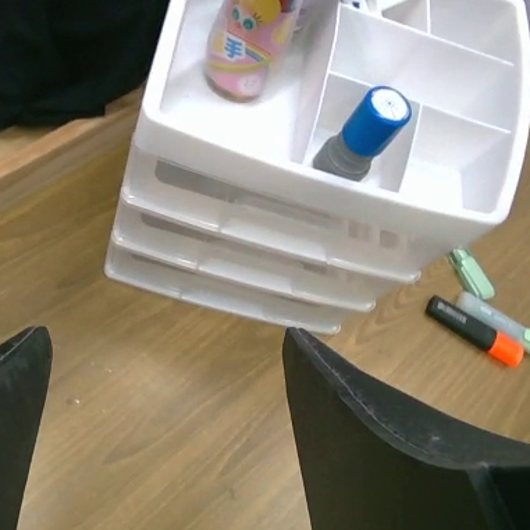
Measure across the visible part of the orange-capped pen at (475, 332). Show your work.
Physical span: about 10.9 cm
Edge pixels: (427, 304), (521, 358)
Span in the image = sqrt((521 - 427)^2 + (358 - 304)^2) = 108 px
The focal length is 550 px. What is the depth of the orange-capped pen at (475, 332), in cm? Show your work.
Distance = focal length * physical span / span in the image = 550 * 10.9 / 108 = 55.5 cm
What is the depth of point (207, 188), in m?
0.354
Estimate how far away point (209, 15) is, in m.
0.379
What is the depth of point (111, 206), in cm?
53.7
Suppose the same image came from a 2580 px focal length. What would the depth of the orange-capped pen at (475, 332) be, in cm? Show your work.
Distance = focal length * physical span / span in the image = 2580 * 10.9 / 108 = 260.4 cm
